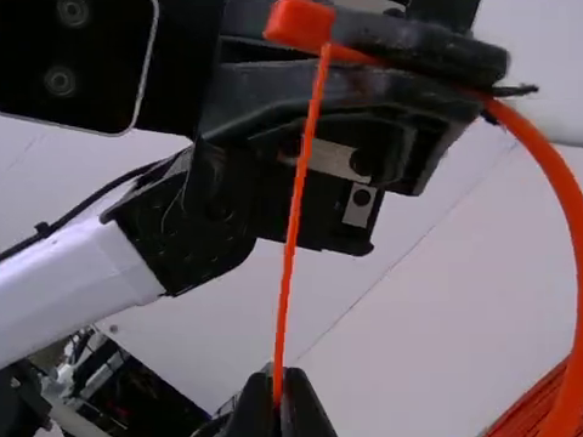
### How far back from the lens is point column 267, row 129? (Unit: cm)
11.1 cm

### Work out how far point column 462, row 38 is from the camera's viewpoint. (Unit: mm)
66 mm

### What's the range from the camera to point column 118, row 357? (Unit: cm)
175.5 cm

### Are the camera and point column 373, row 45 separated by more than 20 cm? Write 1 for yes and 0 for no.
0

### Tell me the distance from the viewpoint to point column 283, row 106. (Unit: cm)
9.4 cm

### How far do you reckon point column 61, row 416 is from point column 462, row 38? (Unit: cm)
124.7 cm

